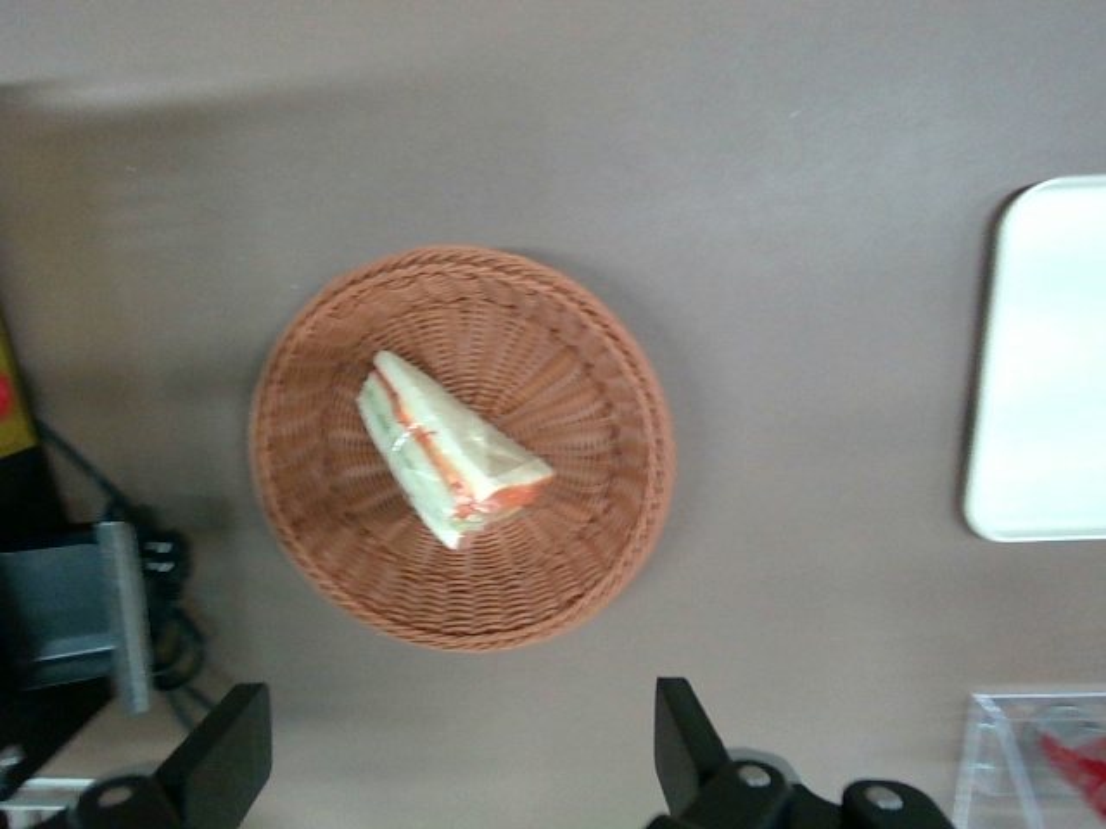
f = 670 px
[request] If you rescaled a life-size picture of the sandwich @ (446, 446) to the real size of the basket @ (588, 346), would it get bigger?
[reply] Yes
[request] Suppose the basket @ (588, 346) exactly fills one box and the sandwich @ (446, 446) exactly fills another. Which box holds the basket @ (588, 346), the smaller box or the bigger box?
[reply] The bigger box
